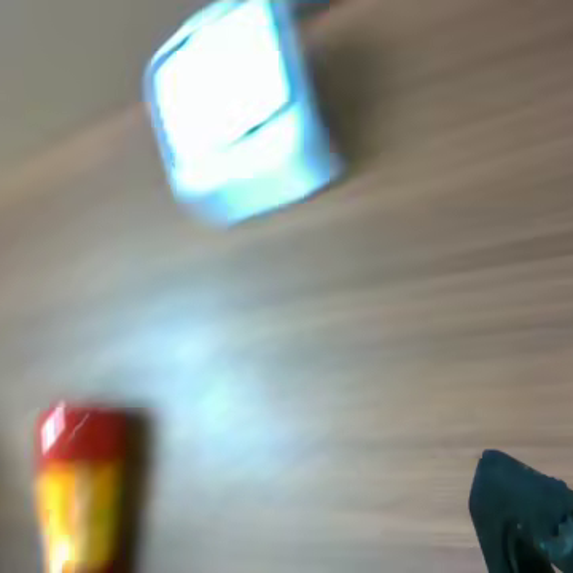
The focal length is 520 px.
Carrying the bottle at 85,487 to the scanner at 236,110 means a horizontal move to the right in the frame.
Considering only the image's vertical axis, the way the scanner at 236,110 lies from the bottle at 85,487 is up.
